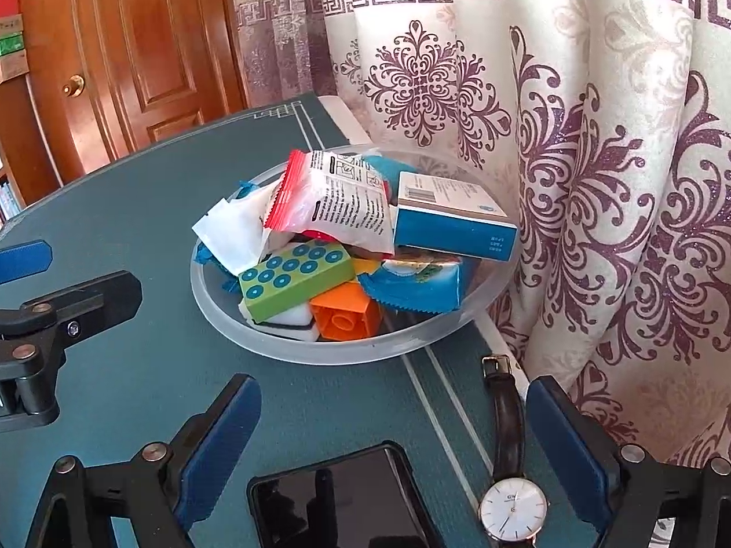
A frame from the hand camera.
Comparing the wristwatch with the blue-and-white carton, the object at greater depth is the blue-and-white carton.
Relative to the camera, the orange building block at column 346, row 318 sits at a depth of 18.7 cm.
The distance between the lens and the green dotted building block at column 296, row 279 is 17.7 cm.
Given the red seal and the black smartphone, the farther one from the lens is the red seal.
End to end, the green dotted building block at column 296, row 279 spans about 6.1 cm.
